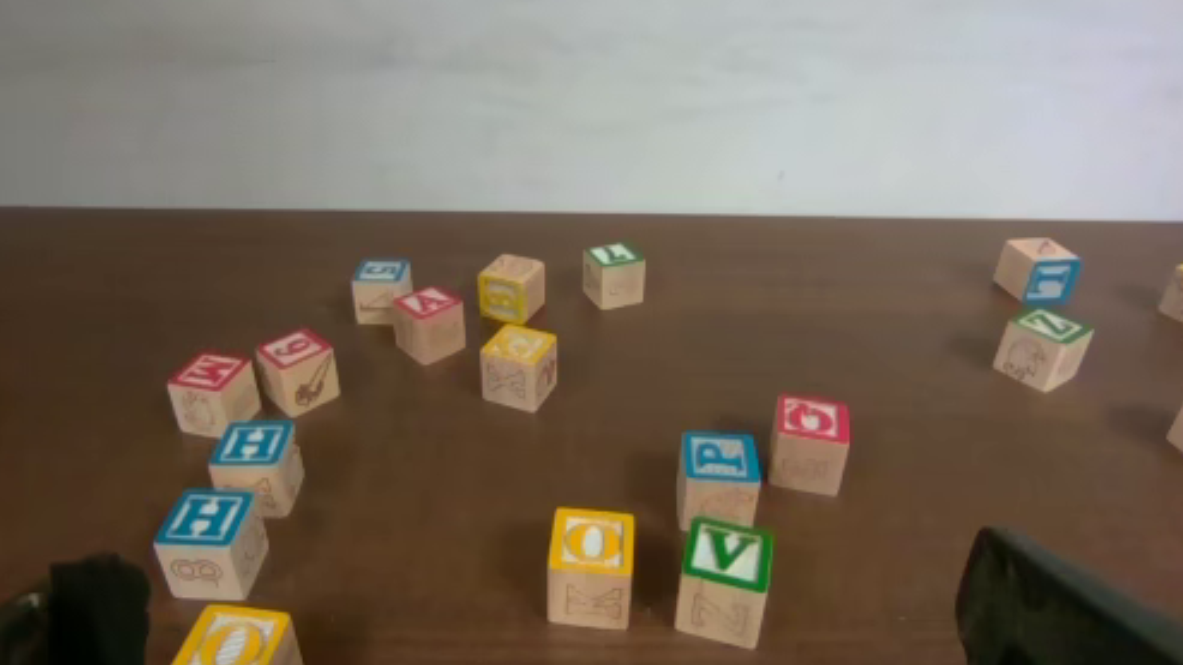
Query: How wide does the hand have to open to take the cube at pixel (593, 534)?
Result: approximately 3.0 cm
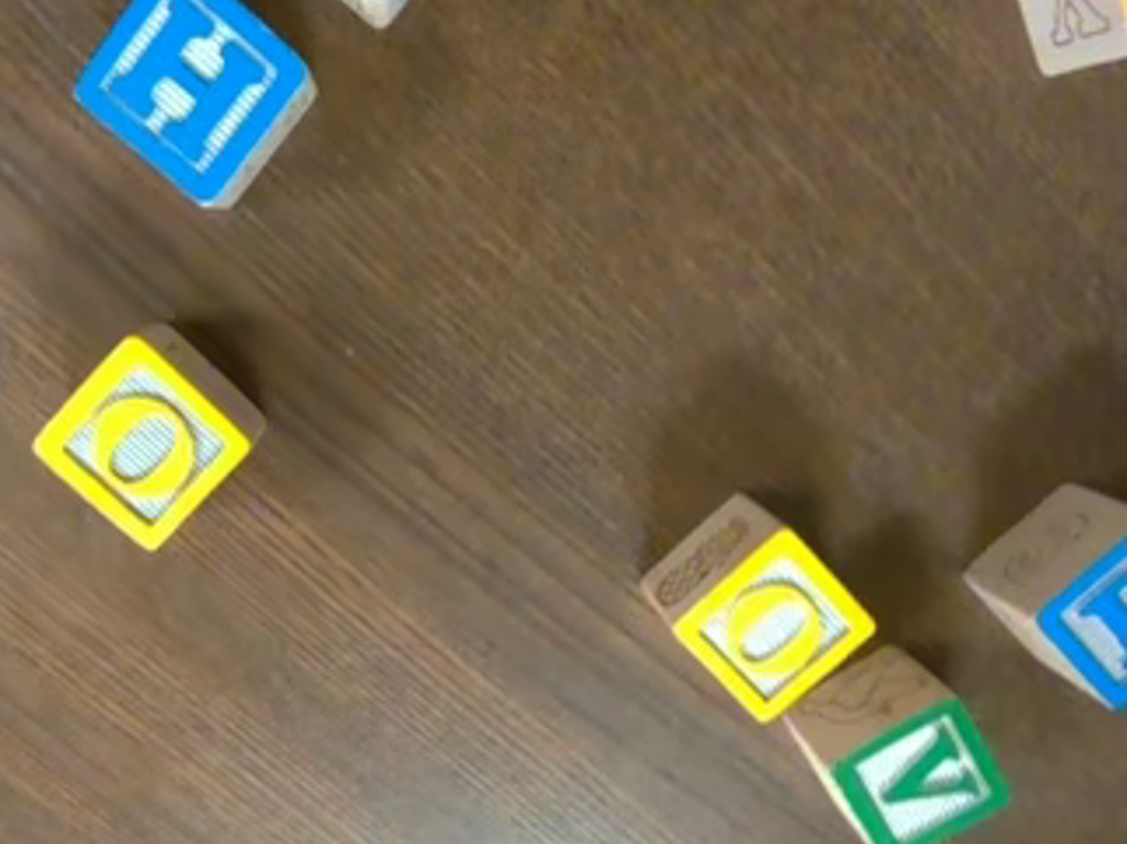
Query: How wide does the hand have to open to take the yellow cube at pixel (743, 593)?
Result: approximately 3.9 cm
